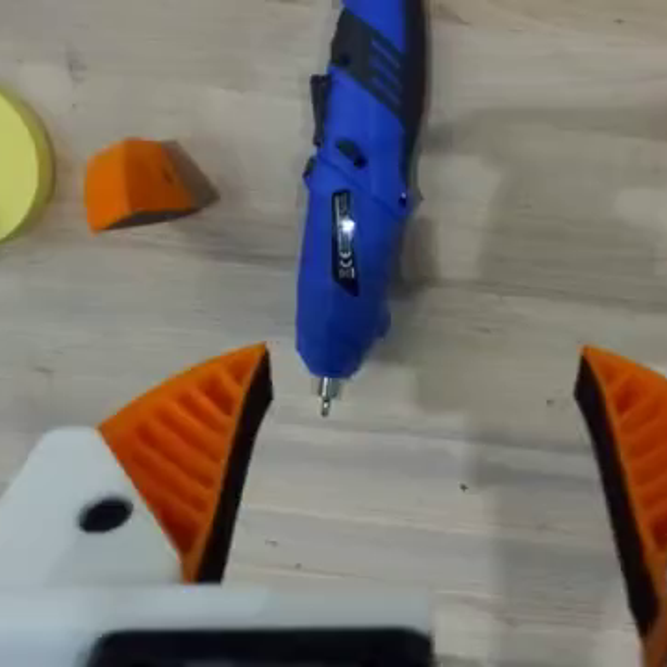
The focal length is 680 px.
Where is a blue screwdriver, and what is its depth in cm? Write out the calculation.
Position in the image: (371, 84)
Endpoints: (308, 204), (411, 210)
Apparent size = √((411 - 308)² + (210 - 204)²) = 103 px
True size ≈ 5.2 cm
Distance = focal length × true size / apparent size = 680 × 5.2 / 103 = 34.3 cm
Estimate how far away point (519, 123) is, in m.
0.359
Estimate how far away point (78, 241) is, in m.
0.373
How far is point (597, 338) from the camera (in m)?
0.381
